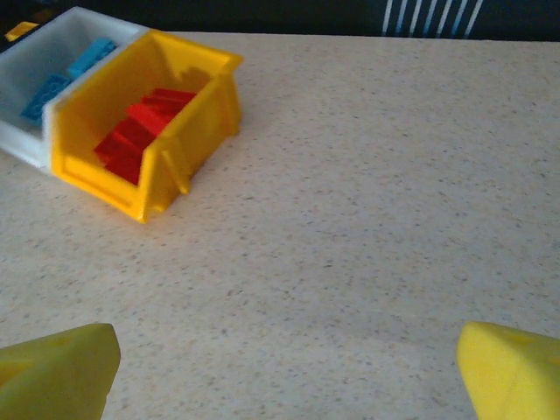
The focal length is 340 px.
Estimate, in the real 3D scene, the distance from the yellow bin at pixel (189, 131) to the point at (21, 27). Use inches. Answer in JSON. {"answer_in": 14}
Compare the depth of the point at (366, 381) and the point at (45, 316). Which is farther? Answer in JSON. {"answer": "point at (45, 316)"}
Length of the straight line joining the point at (301, 366) and the point at (356, 117) (inches)? Answer in JSON. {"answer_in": 11}
Which object has the greater depth, the point at (387, 68) or the point at (291, 241)? Answer in JSON. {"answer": "point at (387, 68)"}
what depth is the yellow bin at pixel (189, 131) at
Use inches. Answer in JSON. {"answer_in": 12}
For this image, determine the depth of the point at (301, 366). Use inches. Answer in JSON. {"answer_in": 10}
